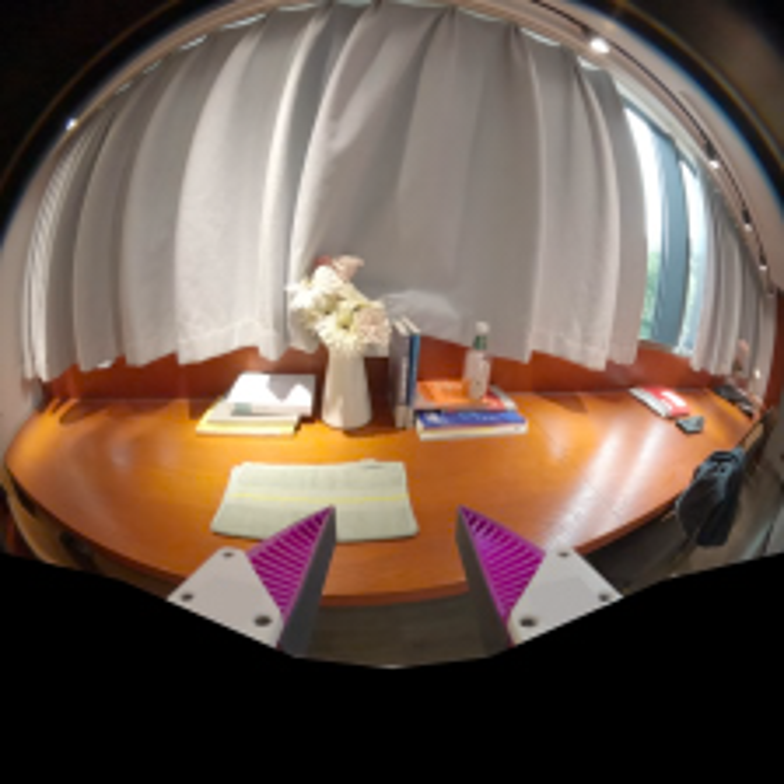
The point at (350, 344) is 0.234 metres above the work surface.
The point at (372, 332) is 0.254 metres above the work surface.
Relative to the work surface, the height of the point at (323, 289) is 0.337 metres.
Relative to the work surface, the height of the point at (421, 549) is 0.000 metres.
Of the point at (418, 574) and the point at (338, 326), the point at (338, 326) is higher.
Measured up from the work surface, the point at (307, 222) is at 0.483 metres.
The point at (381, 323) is 0.269 metres above the work surface.
